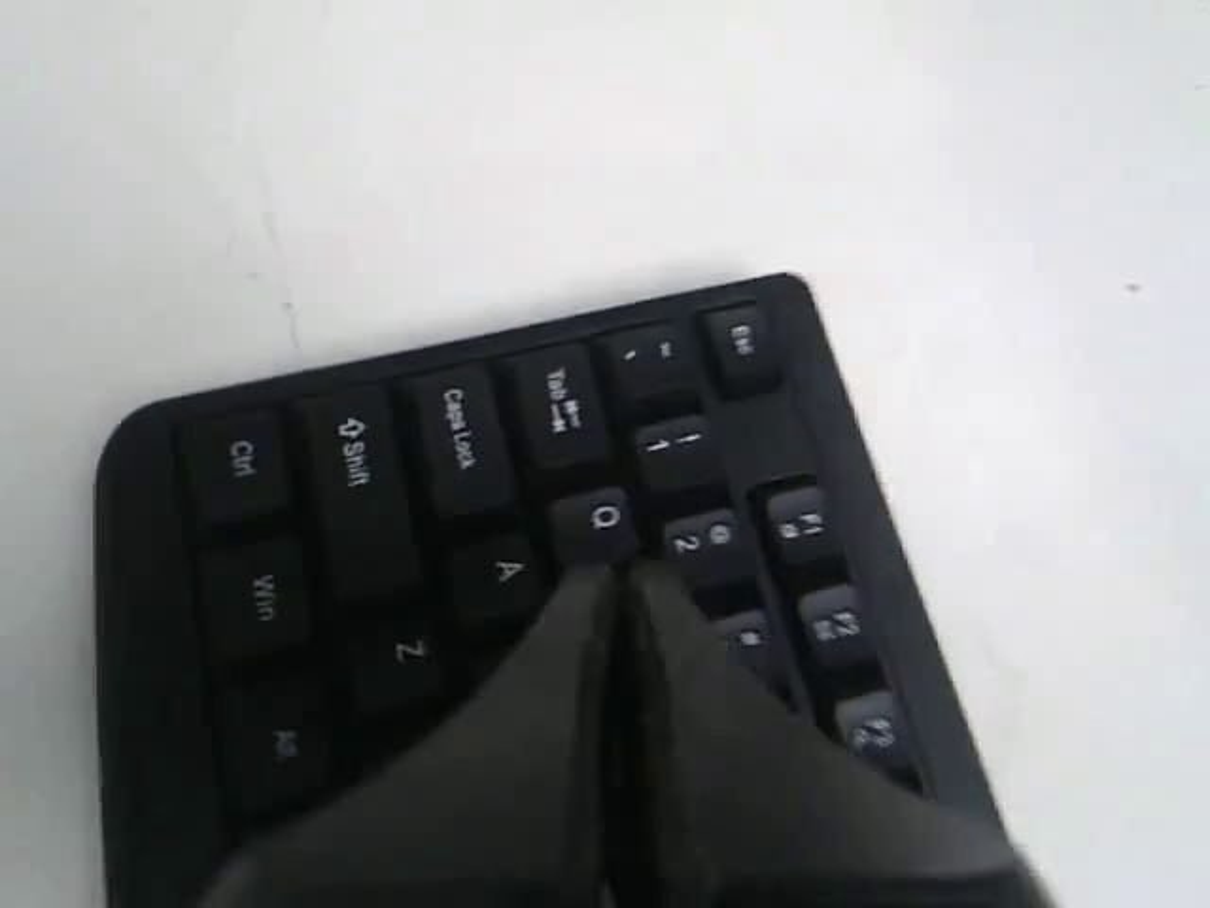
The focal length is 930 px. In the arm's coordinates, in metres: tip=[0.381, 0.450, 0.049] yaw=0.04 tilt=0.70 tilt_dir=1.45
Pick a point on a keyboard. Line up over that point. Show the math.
Keyboard: pixel (329, 543)
Going straight down, the gripper lands at: (563, 694)
Offset right in the picture ~ -0.043 m
Offset up in the picture ~ 0.024 m
Picture right, in the arm's axes = (cos(yaw), sin(yaw)) = (cos(0.04), sin(0.04)) = (0.999, 0.040)
Picture up, in the arm's axes = (-sin(yaw), cos(yaw)) = (-0.040, 0.999)
Move = offset right * picture right + offset up * picture up = -0.043 * (0.999, 0.040) + 0.024 * (-0.040, 0.999) = (-0.044, 0.022) m
New position = tip + move = (0.381, 0.450) + (-0.044, 0.022) = (0.337, 0.472) m
Distance to move = sqrt((-0.044)**2 + 0.022**2) = 0.049 m
Lined up before moving (within 0.02 m)? 0.049 >= 0.02, so no
